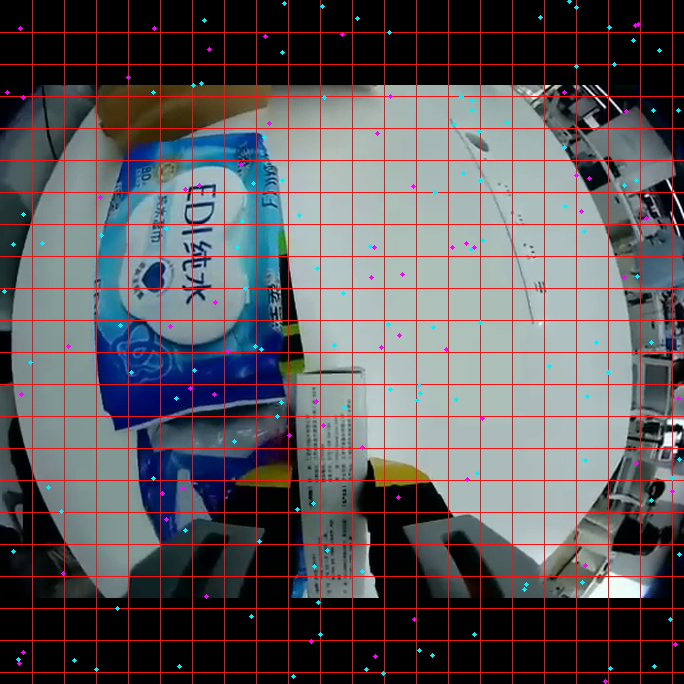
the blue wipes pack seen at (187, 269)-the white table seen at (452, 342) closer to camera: The blue wipes pack
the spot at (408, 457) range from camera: 0.16 metres
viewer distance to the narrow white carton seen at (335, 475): 0.09 metres
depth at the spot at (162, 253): 0.10 metres
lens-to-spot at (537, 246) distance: 0.22 metres
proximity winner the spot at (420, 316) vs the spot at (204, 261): The spot at (204, 261)
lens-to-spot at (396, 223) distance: 0.18 metres
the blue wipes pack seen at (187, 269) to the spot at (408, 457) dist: 0.18 metres
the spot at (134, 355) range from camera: 0.10 metres
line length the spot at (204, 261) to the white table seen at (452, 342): 0.17 metres
